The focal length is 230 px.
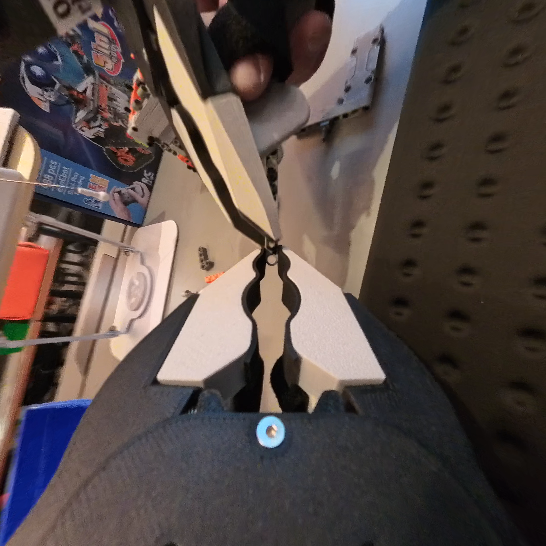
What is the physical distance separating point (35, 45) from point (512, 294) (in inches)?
10.21

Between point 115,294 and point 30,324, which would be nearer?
point 115,294

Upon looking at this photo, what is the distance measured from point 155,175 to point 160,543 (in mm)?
489

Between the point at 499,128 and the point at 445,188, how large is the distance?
3.3 cm

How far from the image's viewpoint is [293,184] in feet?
0.695

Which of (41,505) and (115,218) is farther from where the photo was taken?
(115,218)

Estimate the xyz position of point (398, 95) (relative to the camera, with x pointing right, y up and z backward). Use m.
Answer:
(0.089, 0.126, -0.164)

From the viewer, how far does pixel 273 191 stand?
0.135m

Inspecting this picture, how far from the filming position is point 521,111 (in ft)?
0.345

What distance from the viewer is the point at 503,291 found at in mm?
99

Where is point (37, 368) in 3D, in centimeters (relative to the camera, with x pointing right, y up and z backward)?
(-143.2, -58.3, -139.2)

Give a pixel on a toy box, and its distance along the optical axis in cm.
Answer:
(82,118), 33.3 cm

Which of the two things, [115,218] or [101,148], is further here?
[115,218]

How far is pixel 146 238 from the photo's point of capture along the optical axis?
391 millimetres

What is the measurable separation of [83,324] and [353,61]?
0.690 m

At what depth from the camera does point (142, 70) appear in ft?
0.474

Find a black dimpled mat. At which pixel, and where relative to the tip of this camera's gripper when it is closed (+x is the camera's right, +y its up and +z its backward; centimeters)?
(457, 266), offset (8.9, -1.2, 4.1)

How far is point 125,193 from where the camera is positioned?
393 mm

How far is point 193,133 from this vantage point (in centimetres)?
13.5
